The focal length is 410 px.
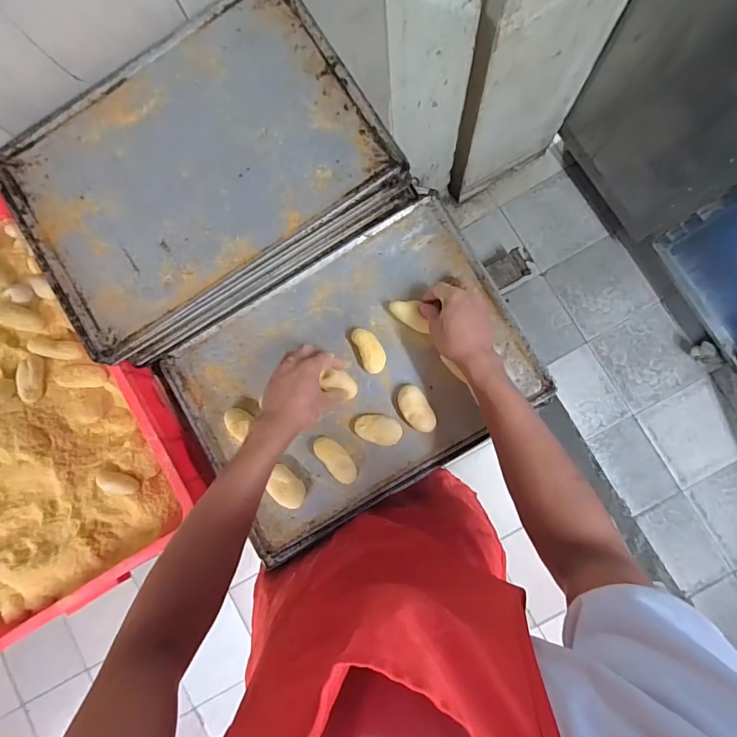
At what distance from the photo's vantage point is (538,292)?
143.7 centimetres

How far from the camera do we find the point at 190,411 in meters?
0.602

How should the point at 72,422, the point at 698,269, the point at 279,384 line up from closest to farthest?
the point at 279,384 < the point at 72,422 < the point at 698,269

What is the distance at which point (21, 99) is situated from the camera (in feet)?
1.819

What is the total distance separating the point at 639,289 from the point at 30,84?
5.443 ft

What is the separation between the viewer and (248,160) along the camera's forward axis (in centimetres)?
54.1

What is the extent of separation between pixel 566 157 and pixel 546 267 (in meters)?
0.405

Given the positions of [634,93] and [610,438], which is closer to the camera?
[634,93]

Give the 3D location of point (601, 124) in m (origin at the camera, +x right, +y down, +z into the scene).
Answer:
(0.735, -0.768, 1.302)

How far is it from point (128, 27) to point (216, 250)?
11.66 inches

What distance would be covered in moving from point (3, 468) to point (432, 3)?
41.13 inches

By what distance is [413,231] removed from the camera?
0.591 metres

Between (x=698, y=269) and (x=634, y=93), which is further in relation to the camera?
(x=698, y=269)

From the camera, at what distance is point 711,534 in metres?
1.303

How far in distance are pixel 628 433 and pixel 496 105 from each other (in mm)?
1106

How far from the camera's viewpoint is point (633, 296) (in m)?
1.441

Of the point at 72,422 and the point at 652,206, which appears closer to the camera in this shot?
the point at 72,422

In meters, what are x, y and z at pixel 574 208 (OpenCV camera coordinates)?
(0.758, -0.587, 1.515)

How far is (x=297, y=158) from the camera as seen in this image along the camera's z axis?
0.536 m

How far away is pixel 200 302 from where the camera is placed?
54.4 centimetres

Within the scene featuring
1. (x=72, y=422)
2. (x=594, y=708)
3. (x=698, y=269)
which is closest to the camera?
(x=594, y=708)

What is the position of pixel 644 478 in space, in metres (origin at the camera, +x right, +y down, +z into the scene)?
(0.927, 0.370, 1.372)

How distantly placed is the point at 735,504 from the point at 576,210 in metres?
1.126
